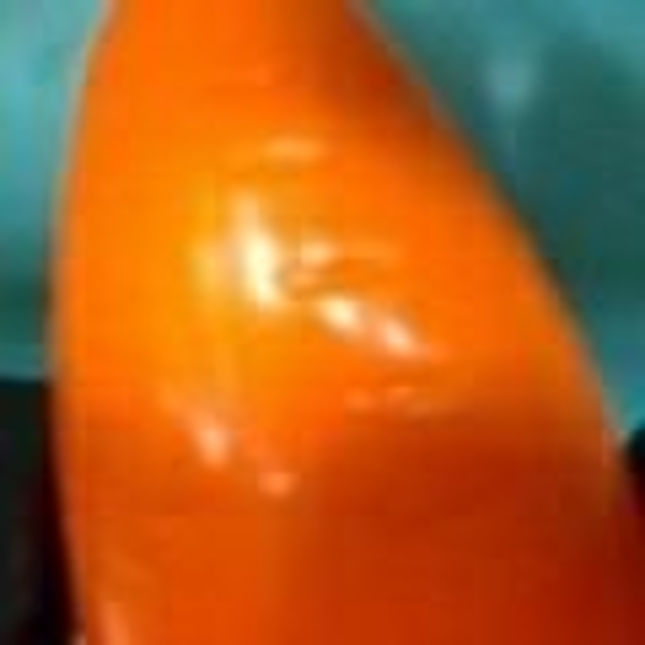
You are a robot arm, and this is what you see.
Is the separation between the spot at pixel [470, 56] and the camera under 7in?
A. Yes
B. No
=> A. Yes
